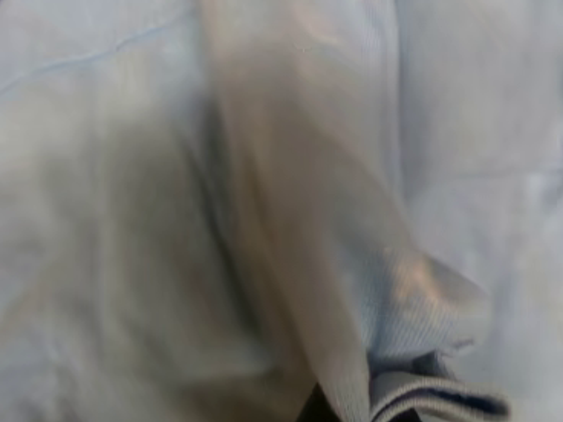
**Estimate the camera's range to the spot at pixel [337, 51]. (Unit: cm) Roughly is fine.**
The camera is 12 centimeters from the spot at pixel [337, 51].

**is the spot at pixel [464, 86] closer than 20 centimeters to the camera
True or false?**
True

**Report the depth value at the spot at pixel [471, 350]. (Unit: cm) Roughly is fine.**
Depth: 11 centimeters.

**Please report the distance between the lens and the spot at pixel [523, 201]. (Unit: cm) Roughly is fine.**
The spot at pixel [523, 201] sits about 11 centimeters away.

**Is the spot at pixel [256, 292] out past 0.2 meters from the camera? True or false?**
False

